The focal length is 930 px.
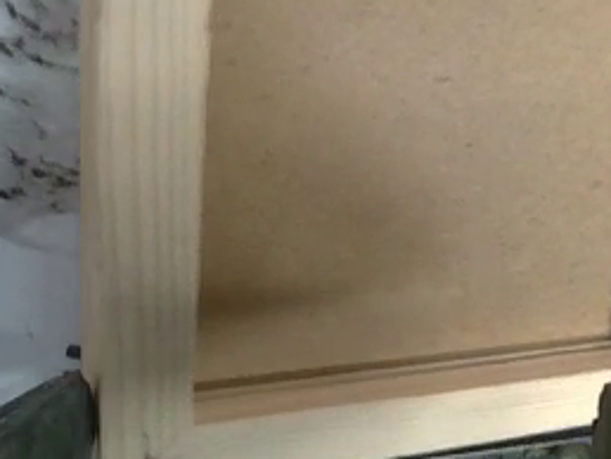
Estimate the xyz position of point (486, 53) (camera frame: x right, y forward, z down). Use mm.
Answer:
(32, 165, -31)

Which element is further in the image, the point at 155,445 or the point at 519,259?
the point at 519,259

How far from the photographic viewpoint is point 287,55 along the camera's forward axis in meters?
0.153

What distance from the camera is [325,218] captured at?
0.165 m

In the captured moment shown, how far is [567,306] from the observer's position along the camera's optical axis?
0.191 meters

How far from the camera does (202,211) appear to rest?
0.157 m

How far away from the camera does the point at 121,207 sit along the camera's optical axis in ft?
0.452

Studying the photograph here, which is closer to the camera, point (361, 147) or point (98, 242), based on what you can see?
point (98, 242)

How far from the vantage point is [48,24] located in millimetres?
142

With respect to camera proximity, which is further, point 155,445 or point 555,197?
point 555,197

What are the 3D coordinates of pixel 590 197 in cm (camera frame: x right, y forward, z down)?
(5.8, 18.3, -0.6)

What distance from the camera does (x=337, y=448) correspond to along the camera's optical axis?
0.170 meters

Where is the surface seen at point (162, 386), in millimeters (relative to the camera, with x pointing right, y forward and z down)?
(-23, 151, 25)

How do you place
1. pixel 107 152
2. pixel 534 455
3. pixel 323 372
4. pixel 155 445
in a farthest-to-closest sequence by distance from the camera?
pixel 534 455
pixel 323 372
pixel 155 445
pixel 107 152

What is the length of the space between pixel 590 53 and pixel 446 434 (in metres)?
0.078

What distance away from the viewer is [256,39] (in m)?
0.150

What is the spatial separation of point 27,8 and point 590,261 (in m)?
0.117

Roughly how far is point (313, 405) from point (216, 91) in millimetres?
58

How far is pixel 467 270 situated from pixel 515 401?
2.8cm

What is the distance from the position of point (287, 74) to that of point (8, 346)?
66 millimetres

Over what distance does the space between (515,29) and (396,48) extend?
2.3 centimetres

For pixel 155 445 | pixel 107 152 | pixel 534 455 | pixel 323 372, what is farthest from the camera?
pixel 534 455

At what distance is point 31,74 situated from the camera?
14.4cm
